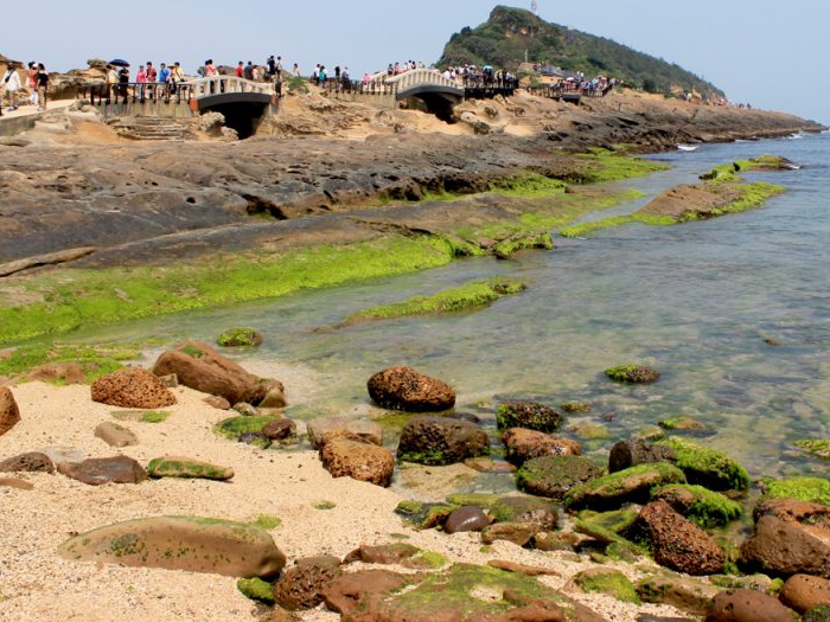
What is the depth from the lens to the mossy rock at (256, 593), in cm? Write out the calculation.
Opposite edges: (236, 585), (274, 595)
True span parallel to the image plane: about 30.5 cm
Apparent span = sqrt((274 - 236)^2 + (595 - 585)^2) = 39 px
Focal length: about 860 px
Distance from the camera = focal length * true span / apparent span = 860 * 30.5 / 39 = 672.6 cm
